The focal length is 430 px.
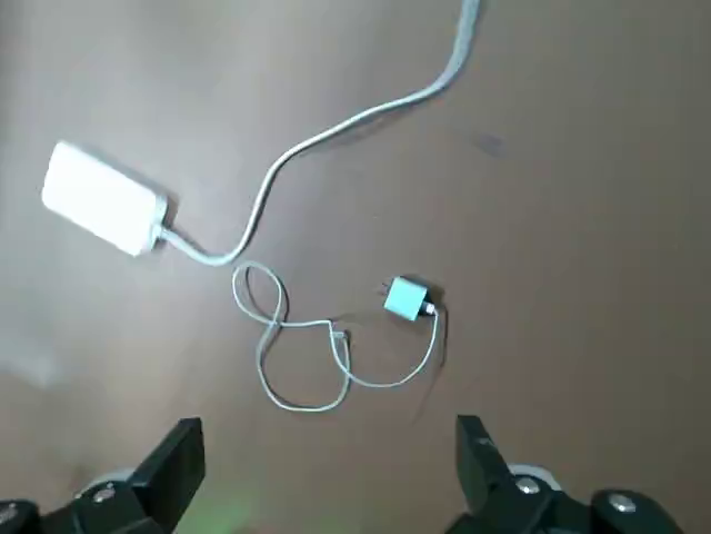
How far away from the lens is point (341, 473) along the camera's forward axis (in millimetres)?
610

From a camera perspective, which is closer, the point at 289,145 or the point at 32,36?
the point at 289,145

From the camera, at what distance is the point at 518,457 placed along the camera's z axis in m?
0.543

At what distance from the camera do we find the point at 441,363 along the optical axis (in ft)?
1.807

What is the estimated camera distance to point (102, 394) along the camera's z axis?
27.47 inches

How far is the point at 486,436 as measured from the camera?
0.118m

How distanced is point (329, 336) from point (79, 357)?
0.436 meters

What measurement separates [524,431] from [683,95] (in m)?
0.415

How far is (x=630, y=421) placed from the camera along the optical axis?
1.650ft

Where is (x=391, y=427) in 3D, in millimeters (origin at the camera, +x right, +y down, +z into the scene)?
(47, 214, 580)

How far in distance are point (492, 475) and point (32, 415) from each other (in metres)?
0.899

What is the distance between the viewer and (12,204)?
687 millimetres

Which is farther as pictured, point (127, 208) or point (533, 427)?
point (127, 208)

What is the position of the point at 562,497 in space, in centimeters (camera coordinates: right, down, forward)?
(4.7, 5.2, 9.7)

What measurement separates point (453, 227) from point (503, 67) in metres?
0.188

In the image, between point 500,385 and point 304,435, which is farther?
point 304,435

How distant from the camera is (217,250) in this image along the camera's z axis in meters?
0.607

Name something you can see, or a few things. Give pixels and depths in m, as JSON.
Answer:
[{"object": "teal phone charger", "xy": [409, 299], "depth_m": 0.524}, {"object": "power strip", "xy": [106, 210], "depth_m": 0.610}]
